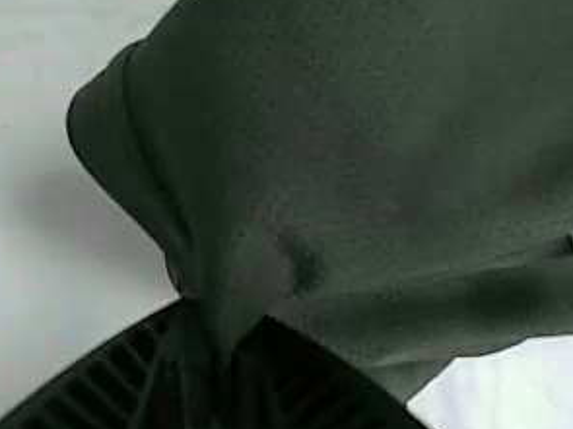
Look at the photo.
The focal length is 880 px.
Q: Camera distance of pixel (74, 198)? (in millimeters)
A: roughly 211 millimeters
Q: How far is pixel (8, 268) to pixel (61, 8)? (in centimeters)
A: roughly 6.7 centimeters
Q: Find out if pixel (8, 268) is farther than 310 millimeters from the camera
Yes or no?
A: no
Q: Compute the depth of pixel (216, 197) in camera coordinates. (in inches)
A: roughly 5.3 inches
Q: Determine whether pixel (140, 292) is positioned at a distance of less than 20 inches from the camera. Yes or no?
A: yes
